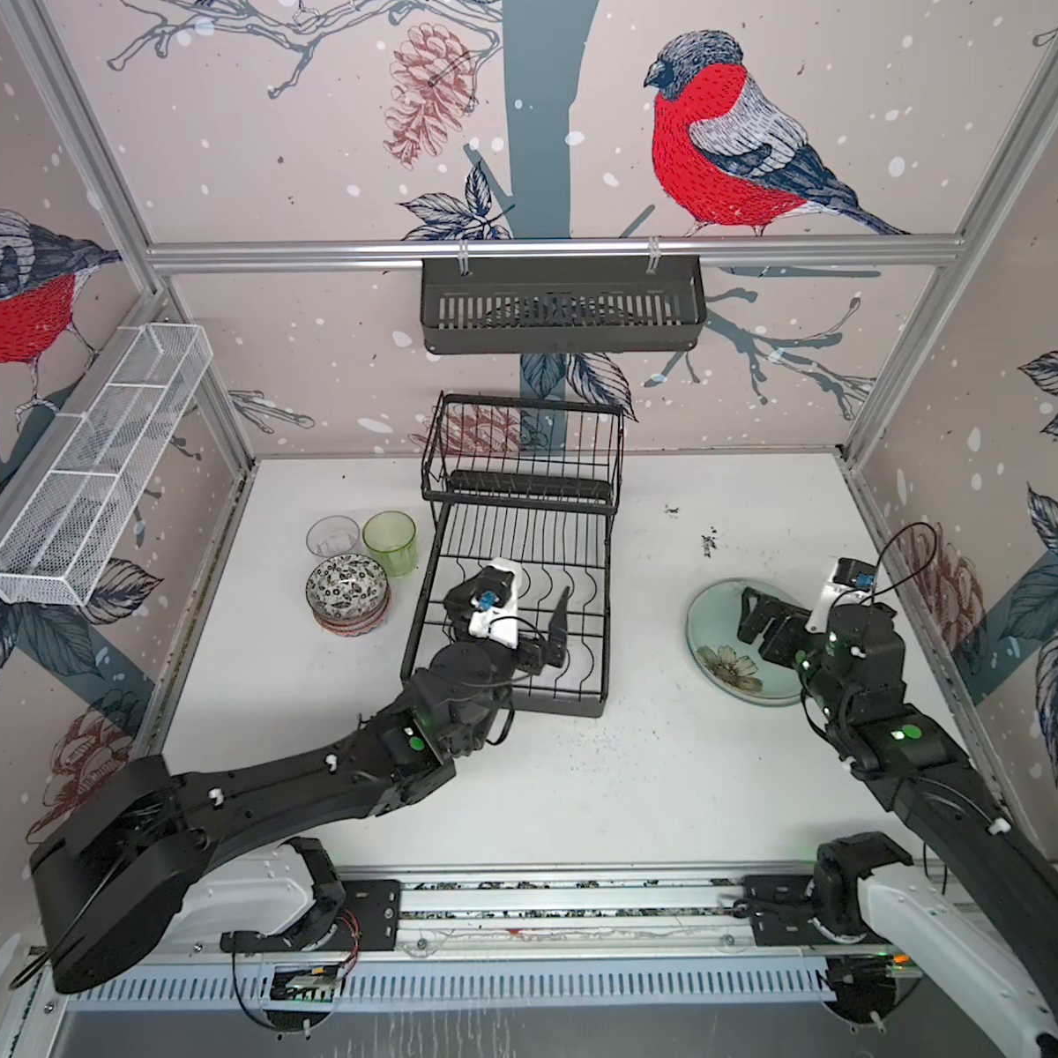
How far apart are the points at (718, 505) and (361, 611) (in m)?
0.646
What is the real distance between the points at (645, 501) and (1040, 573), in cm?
56.4
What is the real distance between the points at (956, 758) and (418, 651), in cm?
66.0
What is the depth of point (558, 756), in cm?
87.1
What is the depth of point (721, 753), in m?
0.876
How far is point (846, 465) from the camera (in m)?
1.260
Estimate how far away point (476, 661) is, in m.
0.578
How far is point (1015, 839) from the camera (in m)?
0.496
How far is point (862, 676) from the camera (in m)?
0.597
